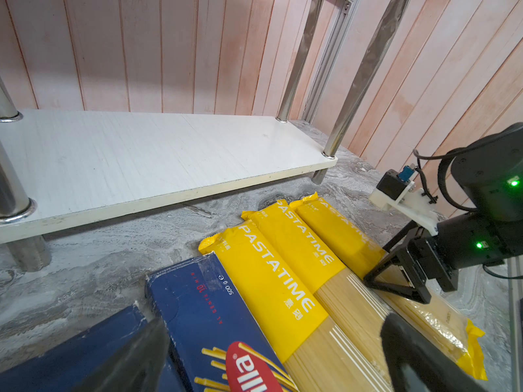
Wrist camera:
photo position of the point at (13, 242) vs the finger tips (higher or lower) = higher
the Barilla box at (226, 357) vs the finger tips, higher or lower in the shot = lower
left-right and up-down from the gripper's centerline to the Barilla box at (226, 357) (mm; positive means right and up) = (-37, -88)
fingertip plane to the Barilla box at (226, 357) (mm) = 37
